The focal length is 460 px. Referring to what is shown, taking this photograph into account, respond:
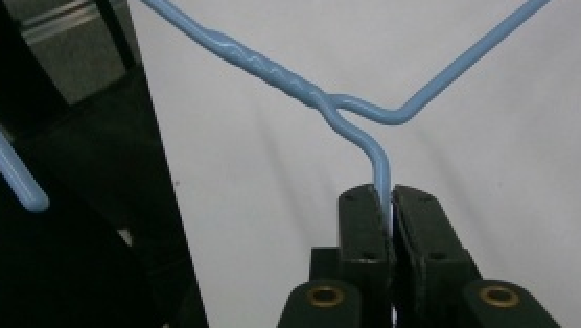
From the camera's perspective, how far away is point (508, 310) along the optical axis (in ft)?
0.199

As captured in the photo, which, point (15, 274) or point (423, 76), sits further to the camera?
point (15, 274)

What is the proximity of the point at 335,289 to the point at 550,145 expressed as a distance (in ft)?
0.402

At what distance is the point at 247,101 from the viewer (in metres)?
0.194

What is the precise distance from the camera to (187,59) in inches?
8.41

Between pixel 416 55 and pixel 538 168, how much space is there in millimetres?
68

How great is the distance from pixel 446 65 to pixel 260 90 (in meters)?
0.077

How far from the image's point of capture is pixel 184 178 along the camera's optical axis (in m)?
0.182

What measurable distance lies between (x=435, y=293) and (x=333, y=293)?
1.7 cm

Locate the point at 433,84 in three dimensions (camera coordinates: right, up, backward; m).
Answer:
(0.056, 0.031, -0.173)

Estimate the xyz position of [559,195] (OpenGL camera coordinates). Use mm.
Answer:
(91, -10, -144)

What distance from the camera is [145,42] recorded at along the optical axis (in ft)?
0.740

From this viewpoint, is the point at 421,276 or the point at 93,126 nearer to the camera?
the point at 421,276

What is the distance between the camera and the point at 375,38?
0.195 meters

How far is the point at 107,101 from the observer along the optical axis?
1.135 ft

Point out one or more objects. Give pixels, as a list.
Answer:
- wire (381, 170)

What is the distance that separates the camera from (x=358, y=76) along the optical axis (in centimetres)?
18.8

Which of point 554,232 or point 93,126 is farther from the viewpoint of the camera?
point 93,126
